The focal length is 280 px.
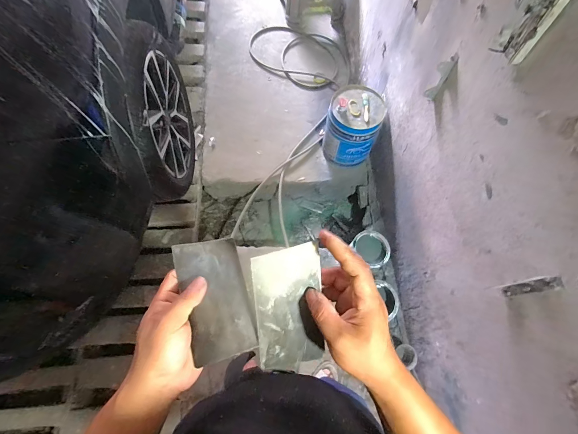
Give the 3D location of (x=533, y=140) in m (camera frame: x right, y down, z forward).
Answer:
(0.531, -0.166, 0.588)

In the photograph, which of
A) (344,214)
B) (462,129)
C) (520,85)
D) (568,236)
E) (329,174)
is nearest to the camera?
(568,236)

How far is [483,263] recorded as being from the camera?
76.9 cm

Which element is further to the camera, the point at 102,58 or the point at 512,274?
the point at 102,58

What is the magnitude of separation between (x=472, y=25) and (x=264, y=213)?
4.217 ft

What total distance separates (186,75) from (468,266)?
1.98 meters

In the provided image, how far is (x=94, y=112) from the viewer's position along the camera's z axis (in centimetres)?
72.5

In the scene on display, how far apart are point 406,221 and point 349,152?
46.5cm

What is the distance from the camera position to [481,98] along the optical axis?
0.73 m

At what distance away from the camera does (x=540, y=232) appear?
1.911ft

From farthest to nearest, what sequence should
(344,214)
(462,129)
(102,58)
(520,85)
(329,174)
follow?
(344,214) > (329,174) > (462,129) > (102,58) > (520,85)

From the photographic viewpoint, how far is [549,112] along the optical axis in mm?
550

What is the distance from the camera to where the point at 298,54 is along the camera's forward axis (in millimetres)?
1958

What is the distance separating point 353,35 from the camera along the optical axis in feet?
6.27

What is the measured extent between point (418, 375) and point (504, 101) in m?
1.07

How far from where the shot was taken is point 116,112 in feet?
2.56

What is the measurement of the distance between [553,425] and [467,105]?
2.634 ft

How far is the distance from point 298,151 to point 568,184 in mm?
1288

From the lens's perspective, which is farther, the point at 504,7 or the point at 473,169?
the point at 473,169

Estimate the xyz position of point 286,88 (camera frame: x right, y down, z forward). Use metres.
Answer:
(-0.011, -0.842, 1.873)

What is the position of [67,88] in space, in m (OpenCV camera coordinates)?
(-0.487, -0.284, 0.656)

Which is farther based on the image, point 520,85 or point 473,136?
point 473,136

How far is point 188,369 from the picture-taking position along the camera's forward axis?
11.89 inches
